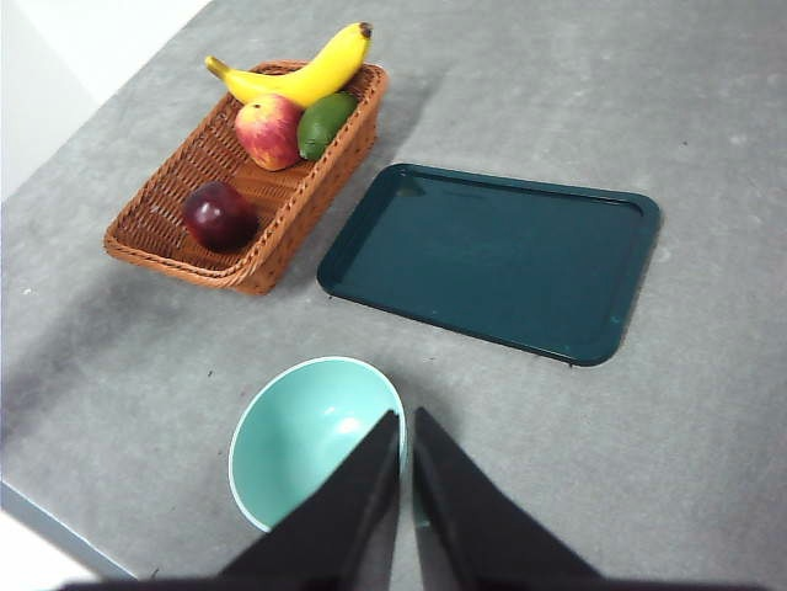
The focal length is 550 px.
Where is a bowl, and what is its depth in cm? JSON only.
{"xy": [315, 411], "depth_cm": 42.2}
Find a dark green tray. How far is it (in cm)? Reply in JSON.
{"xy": [529, 265], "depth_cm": 45.1}
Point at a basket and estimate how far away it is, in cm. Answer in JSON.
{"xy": [149, 237], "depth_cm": 56.5}
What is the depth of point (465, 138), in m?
0.567
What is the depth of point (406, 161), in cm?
57.2
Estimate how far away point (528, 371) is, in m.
0.403
